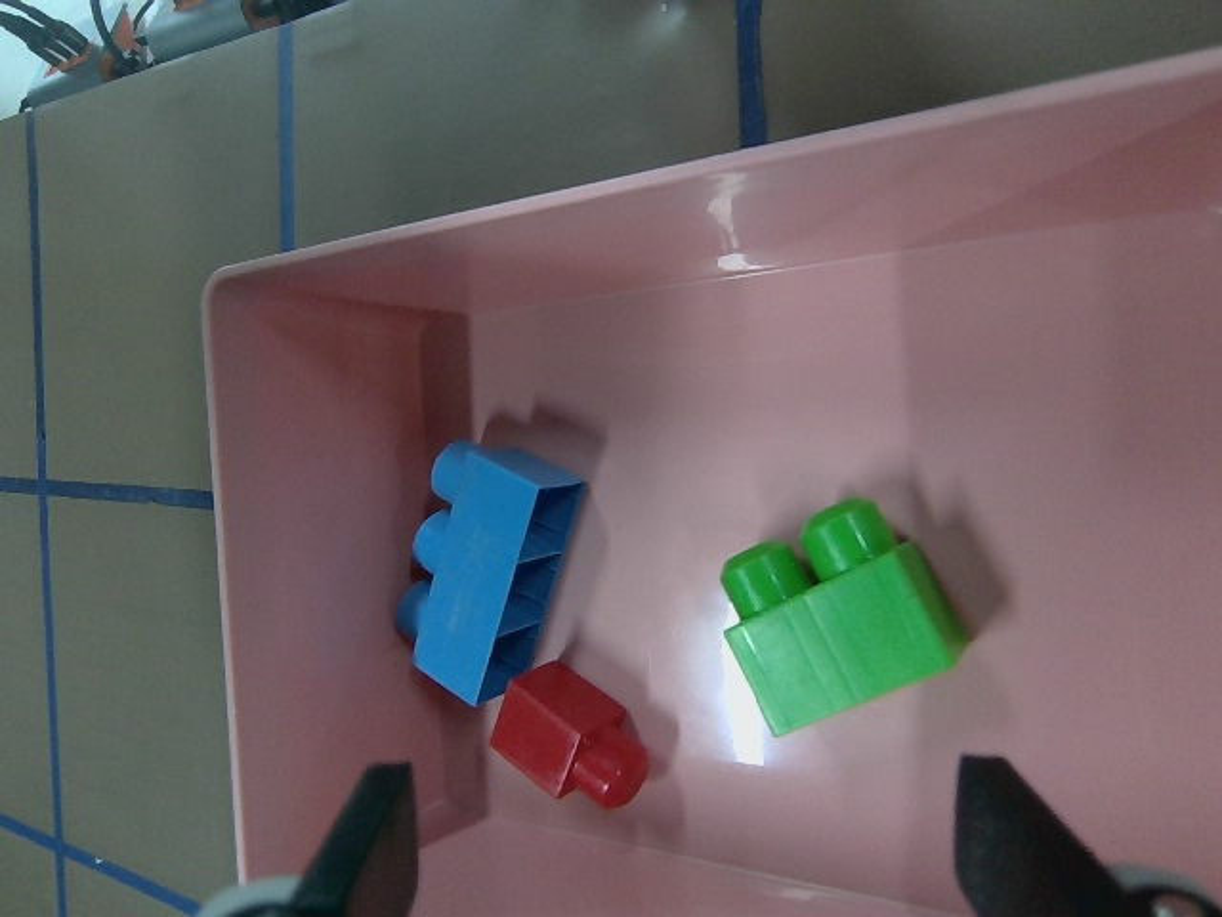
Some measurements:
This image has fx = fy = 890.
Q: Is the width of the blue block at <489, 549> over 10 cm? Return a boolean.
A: false
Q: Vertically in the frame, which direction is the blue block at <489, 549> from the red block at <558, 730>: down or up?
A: up
